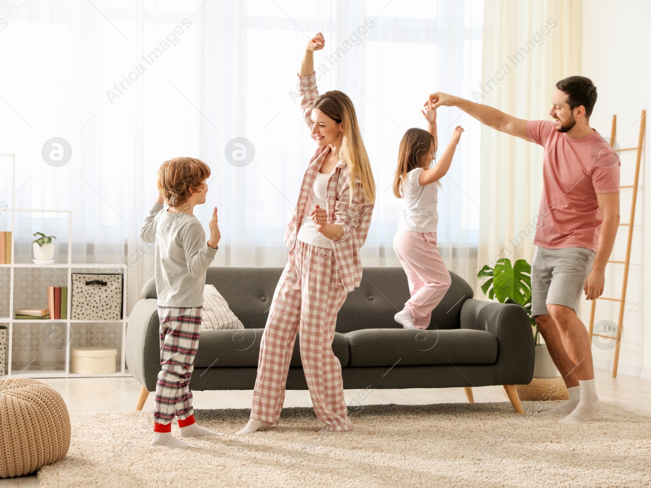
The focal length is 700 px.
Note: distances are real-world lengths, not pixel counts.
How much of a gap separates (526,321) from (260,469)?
1.59 m

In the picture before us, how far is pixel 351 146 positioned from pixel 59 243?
106 inches

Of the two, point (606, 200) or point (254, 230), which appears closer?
point (606, 200)

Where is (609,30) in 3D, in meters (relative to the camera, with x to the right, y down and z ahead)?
(2.07, -1.56, 5.11)

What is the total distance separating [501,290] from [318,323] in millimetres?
2055

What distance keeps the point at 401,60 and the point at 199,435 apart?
3409 mm

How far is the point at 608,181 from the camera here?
9.92 feet

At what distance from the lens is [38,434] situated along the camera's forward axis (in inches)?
88.2

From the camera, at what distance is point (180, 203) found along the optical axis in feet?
8.45

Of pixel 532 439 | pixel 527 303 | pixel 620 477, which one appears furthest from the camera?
pixel 527 303

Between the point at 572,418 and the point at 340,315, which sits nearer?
the point at 572,418

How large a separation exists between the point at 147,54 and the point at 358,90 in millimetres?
1491

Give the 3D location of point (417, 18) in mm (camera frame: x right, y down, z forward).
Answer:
(685, -1682, 5217)

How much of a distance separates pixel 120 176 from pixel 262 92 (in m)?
1.14

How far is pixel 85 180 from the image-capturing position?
15.3 ft

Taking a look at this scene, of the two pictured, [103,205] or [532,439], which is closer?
[532,439]

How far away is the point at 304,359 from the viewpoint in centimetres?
281

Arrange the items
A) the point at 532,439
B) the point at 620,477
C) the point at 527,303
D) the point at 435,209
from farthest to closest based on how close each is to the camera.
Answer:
the point at 527,303
the point at 435,209
the point at 532,439
the point at 620,477

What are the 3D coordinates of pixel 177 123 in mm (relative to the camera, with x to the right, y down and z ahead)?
(-1011, -823, 4810)

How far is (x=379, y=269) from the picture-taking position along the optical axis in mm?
3941

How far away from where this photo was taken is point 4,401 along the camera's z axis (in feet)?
7.31

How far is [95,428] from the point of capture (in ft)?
9.34

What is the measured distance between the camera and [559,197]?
317cm
